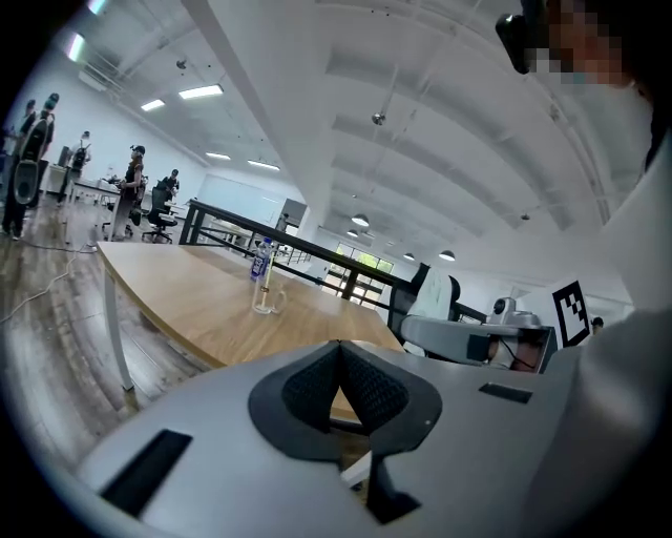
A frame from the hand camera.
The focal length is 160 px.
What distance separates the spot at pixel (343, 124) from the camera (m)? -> 2.61 m from the camera.
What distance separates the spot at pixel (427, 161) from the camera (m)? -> 2.76 m from the camera.
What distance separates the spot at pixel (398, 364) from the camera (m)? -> 0.07 m from the camera.
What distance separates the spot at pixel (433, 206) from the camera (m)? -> 3.94 m from the camera.
